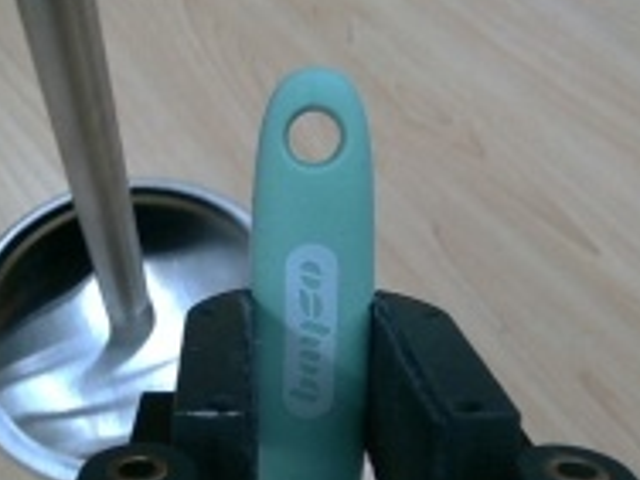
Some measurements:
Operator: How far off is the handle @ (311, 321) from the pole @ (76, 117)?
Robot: 11.5 centimeters.
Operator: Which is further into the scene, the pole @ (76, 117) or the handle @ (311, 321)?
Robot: The pole.
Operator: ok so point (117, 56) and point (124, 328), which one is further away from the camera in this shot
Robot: Point (117, 56).
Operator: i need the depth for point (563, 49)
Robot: 42.4 centimeters.
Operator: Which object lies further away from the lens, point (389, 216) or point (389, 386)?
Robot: Point (389, 216).
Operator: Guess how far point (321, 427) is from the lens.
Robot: 10.3 centimeters.
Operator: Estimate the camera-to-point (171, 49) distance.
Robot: 40.0 centimeters.
